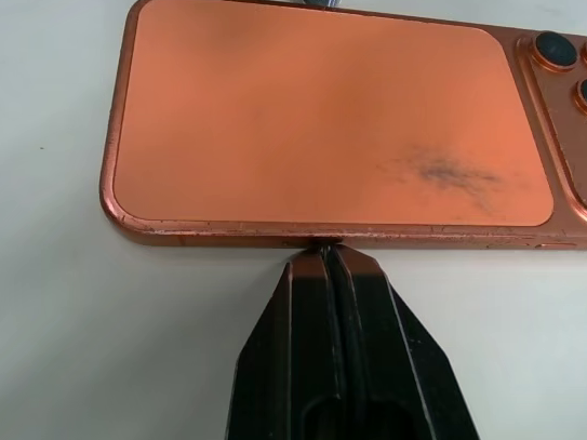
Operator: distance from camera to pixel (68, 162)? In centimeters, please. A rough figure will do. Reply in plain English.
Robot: The camera is 10 cm from pixel (68, 162).
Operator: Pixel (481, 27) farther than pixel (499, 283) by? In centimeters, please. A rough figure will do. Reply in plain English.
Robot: Approximately 2 cm.
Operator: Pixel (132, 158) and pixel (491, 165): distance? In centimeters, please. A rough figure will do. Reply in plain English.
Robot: 9 cm or so.
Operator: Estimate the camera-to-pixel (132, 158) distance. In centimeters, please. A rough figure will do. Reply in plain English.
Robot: 9 cm or so.
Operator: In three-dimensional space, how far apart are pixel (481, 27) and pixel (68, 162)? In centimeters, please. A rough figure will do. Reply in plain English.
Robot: Around 12 cm.
